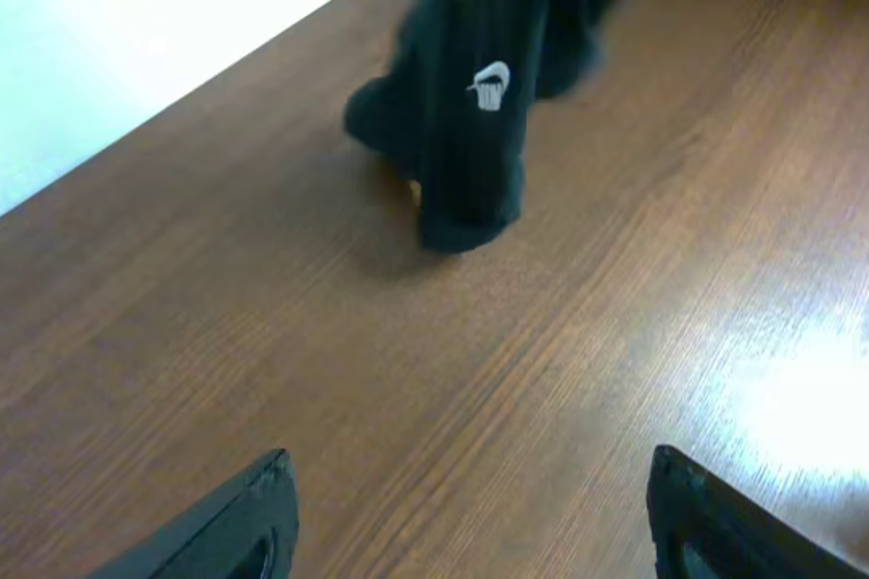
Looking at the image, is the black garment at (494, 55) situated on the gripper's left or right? Right
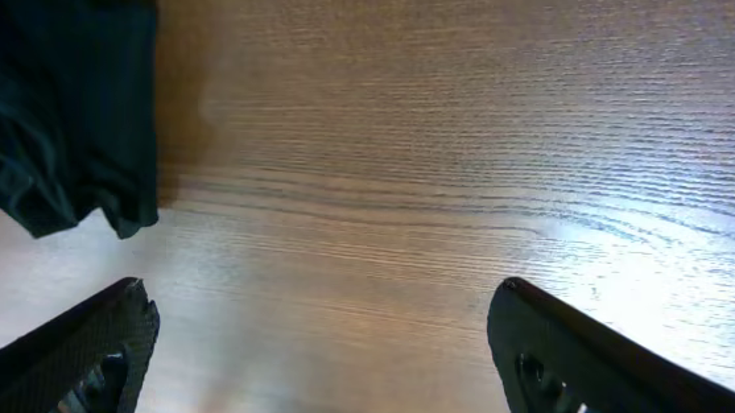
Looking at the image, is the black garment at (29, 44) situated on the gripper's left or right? Left
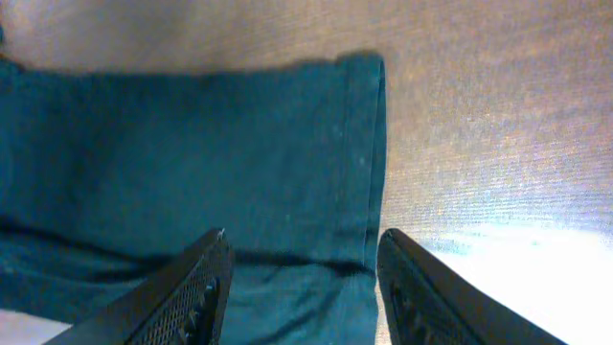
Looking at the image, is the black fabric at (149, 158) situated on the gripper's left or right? Left
